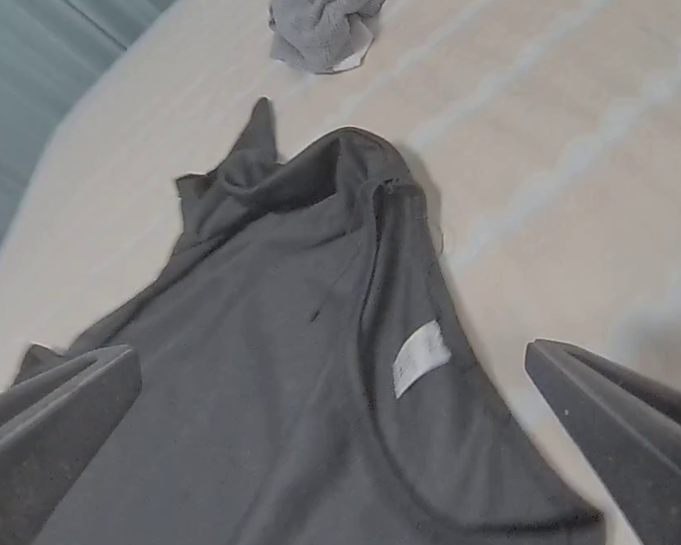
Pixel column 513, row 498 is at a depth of 156 mm.
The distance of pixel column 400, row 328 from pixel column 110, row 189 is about 518 mm.
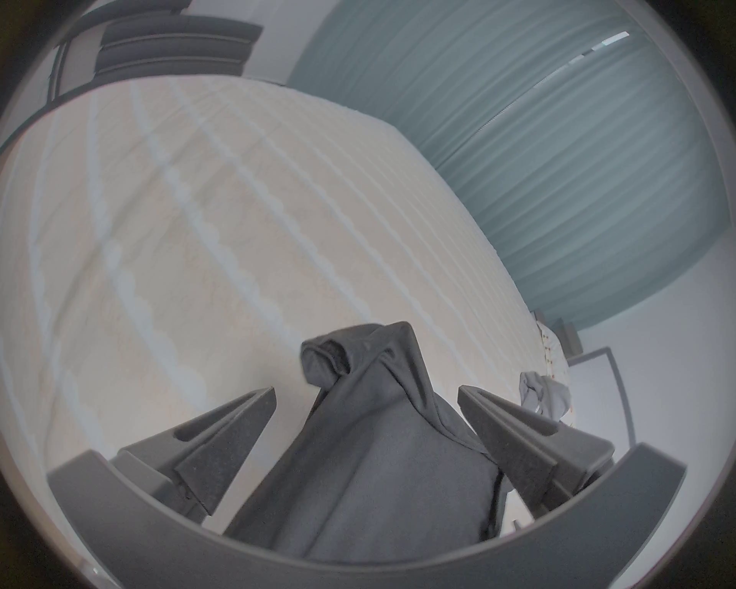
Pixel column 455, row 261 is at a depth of 433 mm.
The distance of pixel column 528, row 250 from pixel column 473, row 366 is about 1312 mm.
